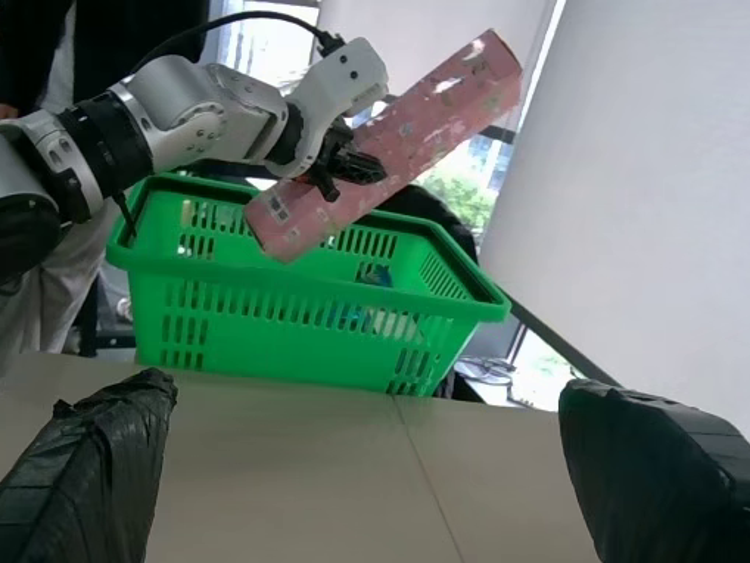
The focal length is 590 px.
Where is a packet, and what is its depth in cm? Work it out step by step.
Location: (385, 143)
Opposite edges: (261, 243), (516, 57)
Size in the image = sqrt((516 - 261)^2 + (243 - 57)^2) = 316 px
Physical size: about 25.2 cm
Distance from the camera = focal length * physical size / size in the image = 590 * 25.2 / 316 = 47.1 cm
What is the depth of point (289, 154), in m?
0.428
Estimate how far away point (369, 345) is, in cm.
57.0
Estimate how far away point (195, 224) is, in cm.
74.8
